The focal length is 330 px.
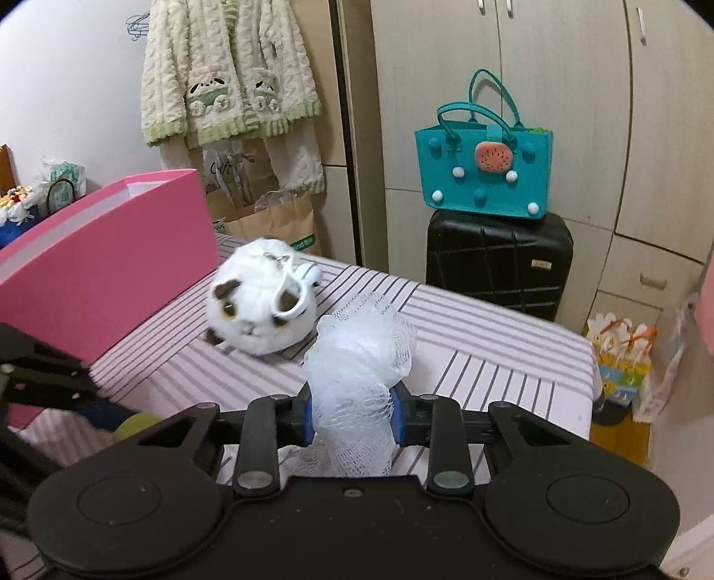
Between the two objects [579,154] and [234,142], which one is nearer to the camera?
[579,154]

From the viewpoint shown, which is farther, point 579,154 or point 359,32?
point 359,32

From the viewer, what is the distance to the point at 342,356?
126 millimetres

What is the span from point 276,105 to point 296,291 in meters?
0.97

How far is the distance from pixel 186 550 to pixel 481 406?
0.17m

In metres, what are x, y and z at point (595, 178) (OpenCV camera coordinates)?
(0.620, -0.336, 0.631)

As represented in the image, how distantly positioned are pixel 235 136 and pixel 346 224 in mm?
569

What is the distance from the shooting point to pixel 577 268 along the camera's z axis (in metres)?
0.79

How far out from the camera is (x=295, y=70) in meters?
0.83

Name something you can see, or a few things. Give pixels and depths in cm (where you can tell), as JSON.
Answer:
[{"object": "white mesh bath pouf", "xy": [362, 353]}, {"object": "black suitcase", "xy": [498, 263], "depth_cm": 69.0}, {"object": "white plush animal", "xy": [261, 308], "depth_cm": 18.6}, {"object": "teal felt bag", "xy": [484, 174], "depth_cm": 64.4}, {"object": "tall pink box", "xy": [112, 259], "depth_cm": 22.5}]

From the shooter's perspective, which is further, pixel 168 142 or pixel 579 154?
pixel 168 142

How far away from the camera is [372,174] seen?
1116mm

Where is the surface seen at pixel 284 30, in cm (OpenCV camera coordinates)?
(-21.0, -87.6, 75.0)

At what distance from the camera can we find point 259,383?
0.668 ft

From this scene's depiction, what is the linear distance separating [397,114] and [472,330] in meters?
0.81

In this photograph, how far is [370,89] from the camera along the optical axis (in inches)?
38.63

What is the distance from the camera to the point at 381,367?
125 mm

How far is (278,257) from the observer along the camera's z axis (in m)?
0.20
